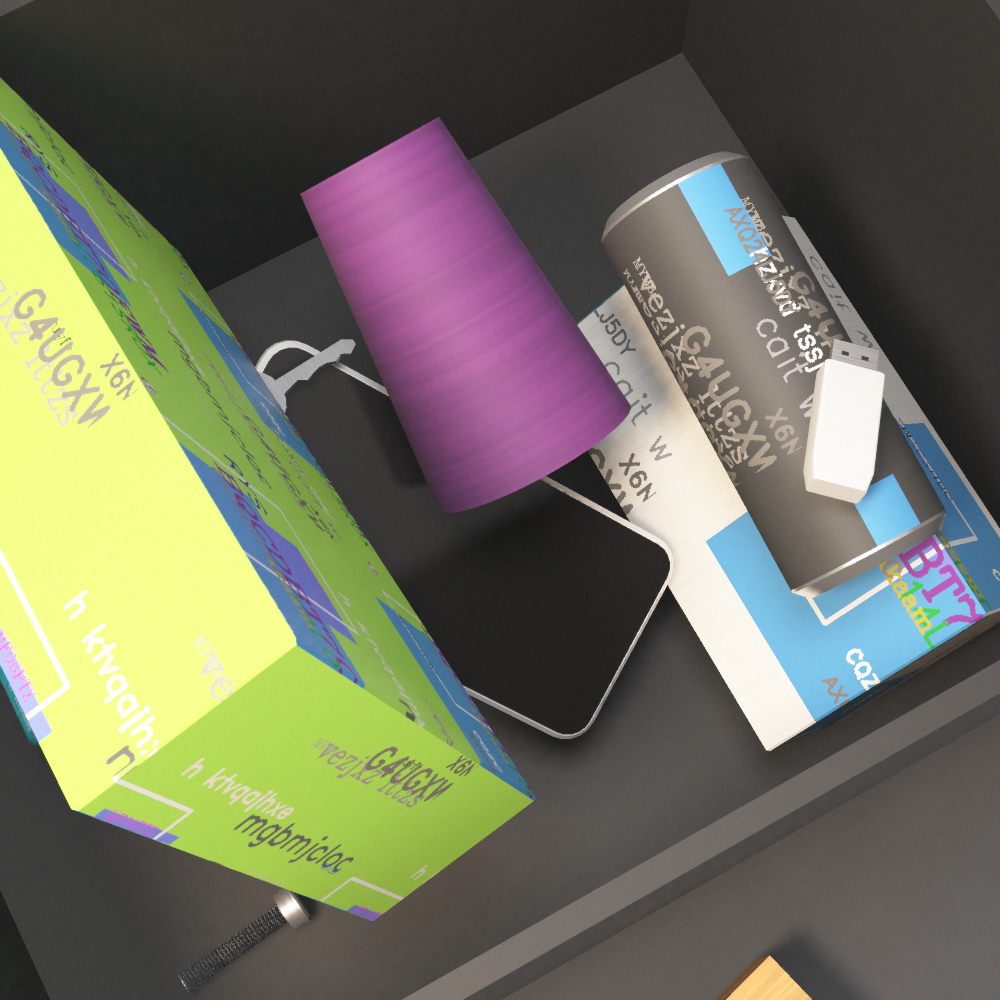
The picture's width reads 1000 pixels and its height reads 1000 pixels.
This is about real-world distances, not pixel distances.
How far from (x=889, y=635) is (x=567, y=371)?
0.465 feet

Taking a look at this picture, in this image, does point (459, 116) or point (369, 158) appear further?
point (459, 116)

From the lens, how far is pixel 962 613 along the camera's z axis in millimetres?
559

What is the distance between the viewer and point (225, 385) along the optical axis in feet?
1.578

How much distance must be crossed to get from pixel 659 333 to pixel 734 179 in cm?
5.2

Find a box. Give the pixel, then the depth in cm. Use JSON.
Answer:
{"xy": [204, 576], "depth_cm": 35.8}

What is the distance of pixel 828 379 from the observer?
515mm

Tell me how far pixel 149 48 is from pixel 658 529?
0.763 feet

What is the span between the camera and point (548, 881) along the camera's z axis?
2.082ft

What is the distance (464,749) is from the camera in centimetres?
42.9

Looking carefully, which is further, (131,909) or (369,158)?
(131,909)

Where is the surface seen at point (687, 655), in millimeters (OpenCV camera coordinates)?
(70, 58, 657)

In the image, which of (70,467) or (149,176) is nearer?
(70,467)

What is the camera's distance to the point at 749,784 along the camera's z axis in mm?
643

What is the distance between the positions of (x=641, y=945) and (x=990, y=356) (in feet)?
0.786

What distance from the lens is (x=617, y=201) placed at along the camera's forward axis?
2.331ft

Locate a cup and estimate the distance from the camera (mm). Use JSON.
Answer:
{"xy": [460, 322], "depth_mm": 516}

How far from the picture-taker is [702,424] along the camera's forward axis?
551 mm

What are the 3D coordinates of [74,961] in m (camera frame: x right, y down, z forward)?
(-0.151, 0.164, 0.629)
